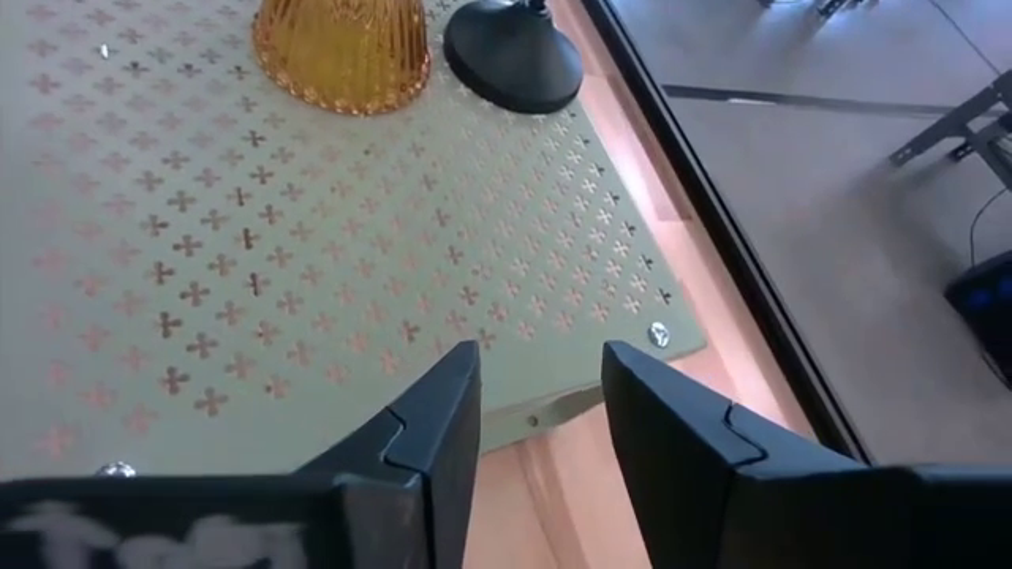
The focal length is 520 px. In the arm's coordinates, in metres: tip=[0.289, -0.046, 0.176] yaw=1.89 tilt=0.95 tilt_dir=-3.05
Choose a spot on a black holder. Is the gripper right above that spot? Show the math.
Black holder: at (511, 56)
Where the gripper would land: (485, 438)
Gap right in the image ≈ 0.004 m
Gap up in the image ≈ 0.161 m
Image right, in the arm's axes = (cos(yaw), sin(yaw)) = (cos(1.89), sin(1.89)) = (-0.314, 0.949)
Image up, in the arm's axes = (-sin(yaw), cos(yaw)) = (-0.949, -0.314)
Move = gap right × image right + gap up × image up = 0.004 × (-0.314, 0.949) + 0.161 × (-0.949, -0.314) = (-0.154, -0.047) m
Target = tip + move = (0.289, -0.046) + (-0.154, -0.047) = (0.135, -0.093) m
Length of the move = √((-0.154)² + (-0.047)²) = 0.161 m
Lined up (within 0.02 m)? 0.161 ≥ 0.02, so no
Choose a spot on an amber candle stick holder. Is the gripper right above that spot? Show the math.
Amber candle stick holder: at (342, 48)
Where the gripper would land: (485, 438)
Gap right in the image ≈ -0.062 m
Gap up in the image ≈ 0.127 m
Image right, in the arm's axes = (cos(yaw), sin(yaw)) = (cos(1.89), sin(1.89)) = (-0.314, 0.949)
Image up, in the arm's axes = (-sin(yaw), cos(yaw)) = (-0.949, -0.314)
Move = gap right × image right + gap up × image up = -0.062 × (-0.314, 0.949) + 0.127 × (-0.949, -0.314) = (-0.101, -0.099) m
Target = tip + move = (0.289, -0.046) + (-0.101, -0.099) = (0.188, -0.145) m
Length of the move = √((-0.101)² + (-0.099)²) = 0.141 m
Lined up (within 0.02 m)? 0.141 ≥ 0.02, so no
